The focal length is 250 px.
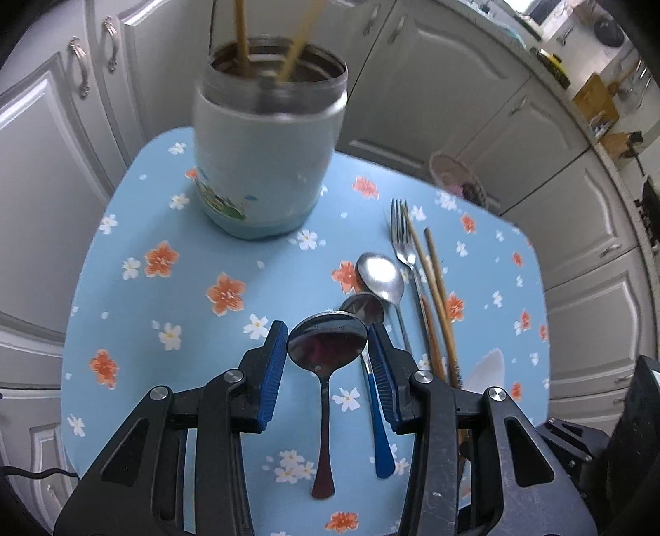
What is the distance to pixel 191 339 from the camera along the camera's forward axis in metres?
0.160

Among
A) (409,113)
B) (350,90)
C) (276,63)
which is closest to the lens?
(276,63)

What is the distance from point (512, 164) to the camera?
75.8 cm

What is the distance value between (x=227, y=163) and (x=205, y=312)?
0.106 meters

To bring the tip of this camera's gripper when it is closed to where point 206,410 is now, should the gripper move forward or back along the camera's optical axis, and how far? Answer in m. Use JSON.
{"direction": "back", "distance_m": 0.070}

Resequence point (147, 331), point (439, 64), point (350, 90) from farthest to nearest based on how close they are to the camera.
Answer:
1. point (350, 90)
2. point (439, 64)
3. point (147, 331)

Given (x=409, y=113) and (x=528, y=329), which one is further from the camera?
(x=409, y=113)

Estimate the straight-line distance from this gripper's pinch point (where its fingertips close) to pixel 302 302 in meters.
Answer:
0.066

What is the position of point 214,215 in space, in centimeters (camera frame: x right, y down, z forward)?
(-8.5, -4.1, 17.8)

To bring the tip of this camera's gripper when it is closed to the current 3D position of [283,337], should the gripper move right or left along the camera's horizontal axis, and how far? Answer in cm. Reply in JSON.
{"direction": "left", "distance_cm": 2.0}

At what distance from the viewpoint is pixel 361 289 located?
0.213m

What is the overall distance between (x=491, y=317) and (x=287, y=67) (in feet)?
1.023

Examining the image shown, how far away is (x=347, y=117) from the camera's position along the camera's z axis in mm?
736

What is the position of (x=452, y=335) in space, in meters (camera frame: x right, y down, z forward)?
(0.118, 0.062, 0.212)

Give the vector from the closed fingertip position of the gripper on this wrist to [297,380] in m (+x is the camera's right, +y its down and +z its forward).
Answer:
(-0.021, 0.045, 0.041)

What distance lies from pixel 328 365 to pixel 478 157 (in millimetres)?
1005

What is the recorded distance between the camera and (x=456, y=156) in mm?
813

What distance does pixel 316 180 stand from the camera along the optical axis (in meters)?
0.168

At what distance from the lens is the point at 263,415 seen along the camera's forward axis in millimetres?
69

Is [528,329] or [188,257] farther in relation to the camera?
[528,329]

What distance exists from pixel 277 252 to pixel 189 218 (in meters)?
0.083

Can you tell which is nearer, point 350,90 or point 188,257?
point 188,257

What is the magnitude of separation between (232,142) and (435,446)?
14.9 centimetres

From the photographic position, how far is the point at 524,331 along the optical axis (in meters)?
0.262

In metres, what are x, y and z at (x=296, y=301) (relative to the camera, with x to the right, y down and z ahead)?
(-0.023, 0.024, 0.193)

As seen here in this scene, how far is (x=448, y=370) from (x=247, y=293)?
0.634 ft

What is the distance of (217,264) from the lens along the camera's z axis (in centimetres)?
18.5
